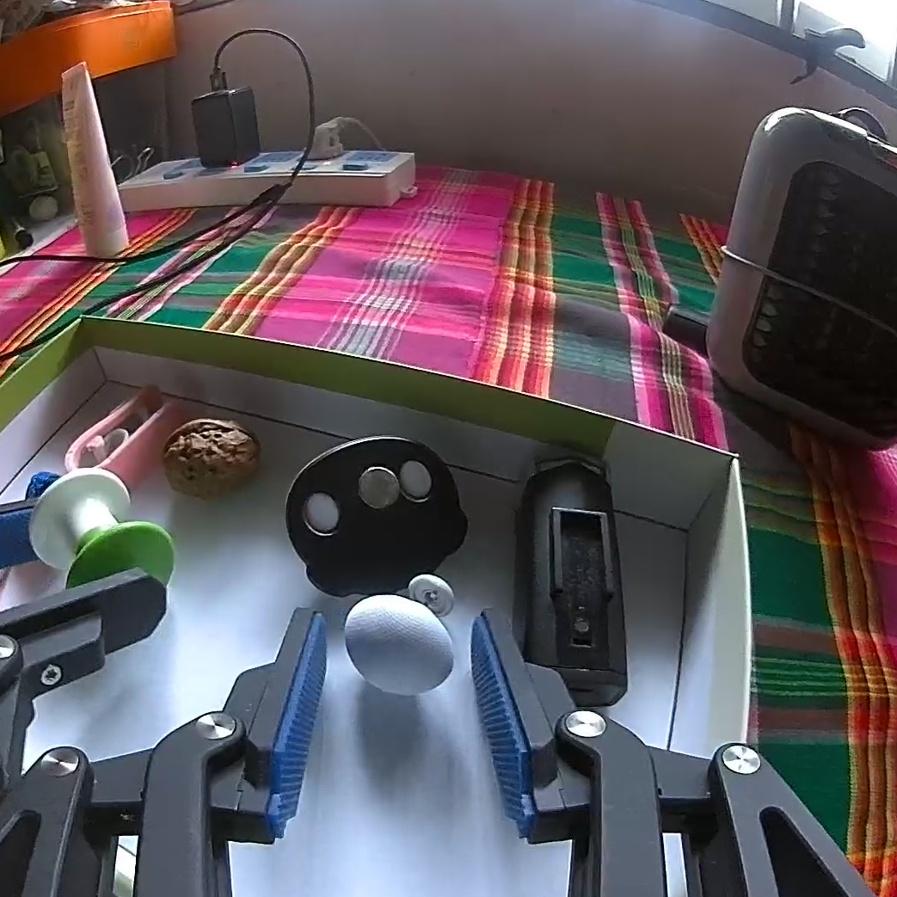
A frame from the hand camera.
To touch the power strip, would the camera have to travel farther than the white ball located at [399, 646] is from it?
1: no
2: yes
2
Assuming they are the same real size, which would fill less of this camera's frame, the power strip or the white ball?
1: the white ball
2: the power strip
2
